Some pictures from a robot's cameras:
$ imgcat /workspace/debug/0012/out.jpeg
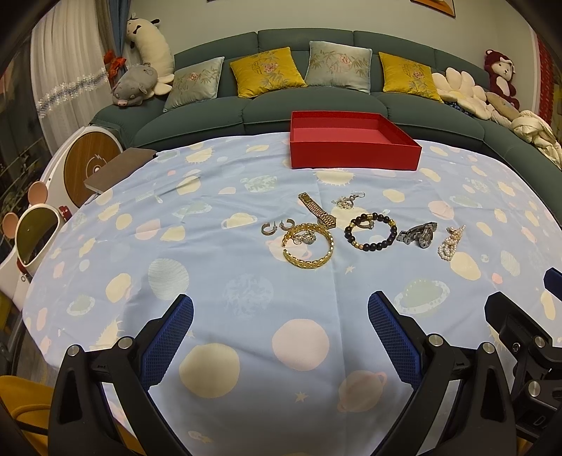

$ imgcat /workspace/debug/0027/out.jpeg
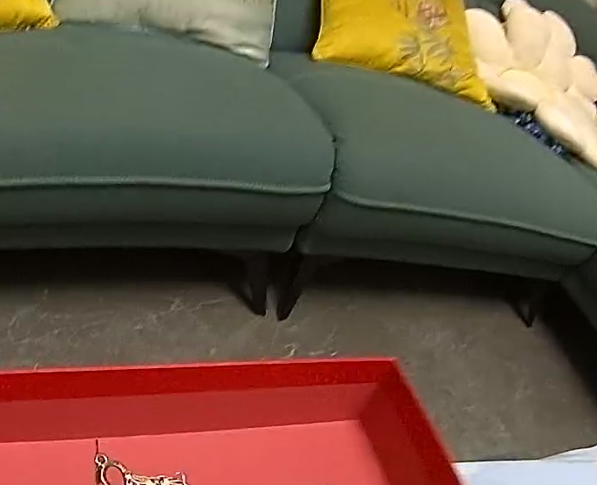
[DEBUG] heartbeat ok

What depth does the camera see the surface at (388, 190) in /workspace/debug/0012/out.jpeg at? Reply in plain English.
It's roughly 30.0 cm from the lens.
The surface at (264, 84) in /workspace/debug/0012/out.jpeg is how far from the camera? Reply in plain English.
106.2 cm from the camera.
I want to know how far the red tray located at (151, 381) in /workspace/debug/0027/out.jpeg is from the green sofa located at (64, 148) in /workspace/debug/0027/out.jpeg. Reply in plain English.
The distance is about 45.8 cm.
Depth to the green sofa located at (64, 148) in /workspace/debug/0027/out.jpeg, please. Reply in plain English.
59.3 cm from the camera.
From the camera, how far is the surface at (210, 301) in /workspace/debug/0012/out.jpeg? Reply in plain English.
Approximately 19.6 cm.
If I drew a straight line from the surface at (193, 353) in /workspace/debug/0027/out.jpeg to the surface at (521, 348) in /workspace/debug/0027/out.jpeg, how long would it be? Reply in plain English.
They're about 77.9 cm apart.
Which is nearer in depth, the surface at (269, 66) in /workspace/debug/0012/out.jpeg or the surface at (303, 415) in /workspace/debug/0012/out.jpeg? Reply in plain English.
I'd say the surface at (303, 415) in /workspace/debug/0012/out.jpeg.
